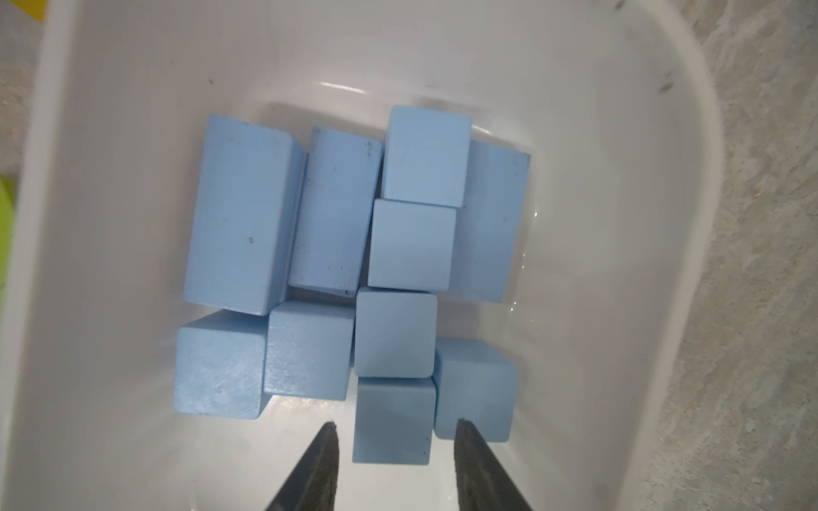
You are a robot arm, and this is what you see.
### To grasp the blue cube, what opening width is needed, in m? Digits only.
0.029

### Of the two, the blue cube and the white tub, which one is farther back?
blue cube

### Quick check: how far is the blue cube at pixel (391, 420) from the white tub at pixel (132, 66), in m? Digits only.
0.127

